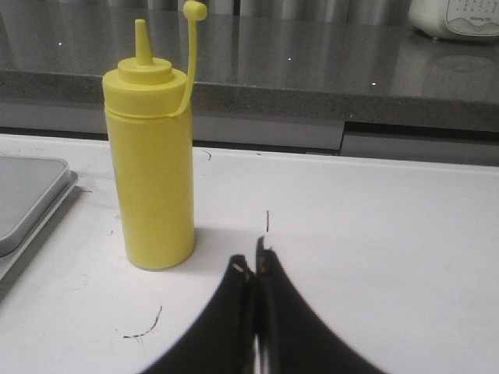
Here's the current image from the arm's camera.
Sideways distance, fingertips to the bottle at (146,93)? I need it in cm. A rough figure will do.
It's 7 cm left.

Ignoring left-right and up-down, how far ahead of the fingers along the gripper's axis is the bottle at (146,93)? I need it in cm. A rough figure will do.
Estimated 16 cm.

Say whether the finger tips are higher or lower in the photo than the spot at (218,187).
The finger tips are lower in the photo.

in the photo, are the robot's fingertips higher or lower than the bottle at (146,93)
The robot's fingertips are lower in the photo.

